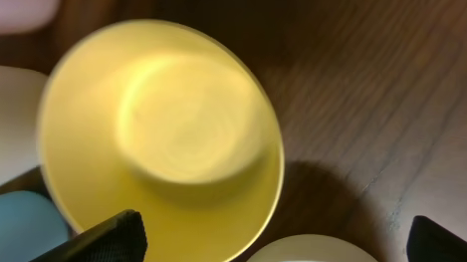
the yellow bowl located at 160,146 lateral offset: Left 2.6 in
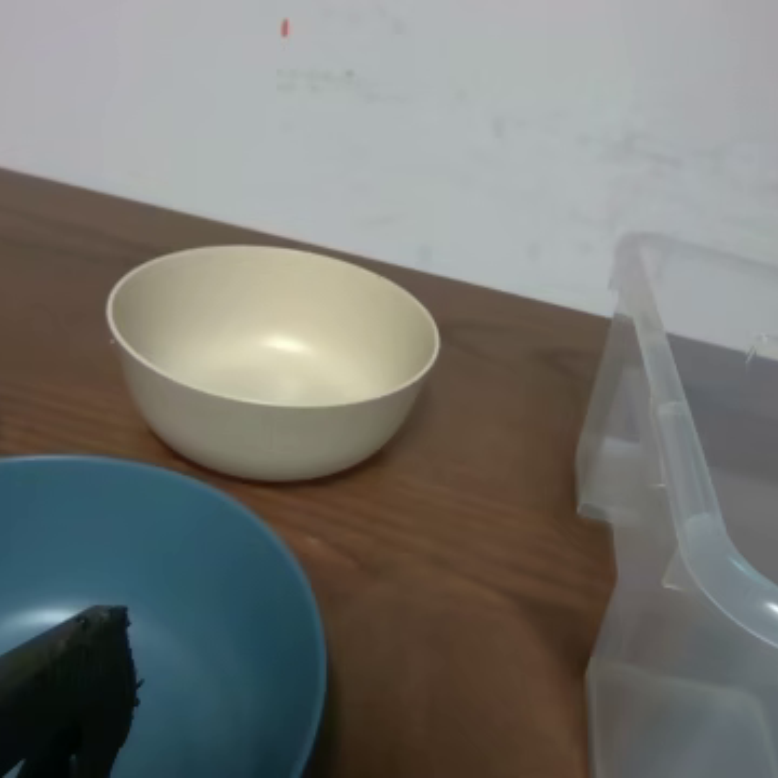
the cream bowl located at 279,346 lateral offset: Left 4.3 in
